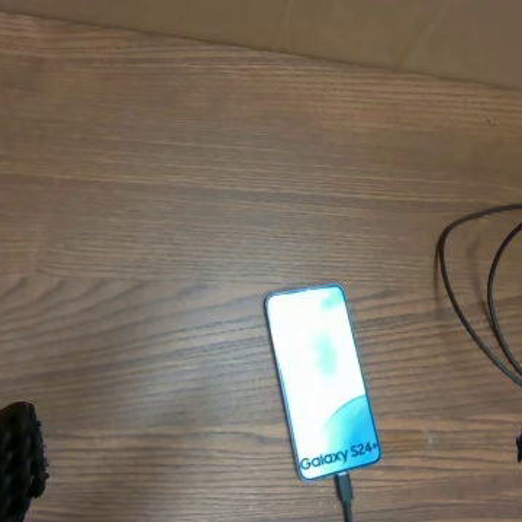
the phone at (328, 403) horizontal offset from tool tip:
5.0 cm to the right
measured depth of the phone at (328, 403):
40.2 cm
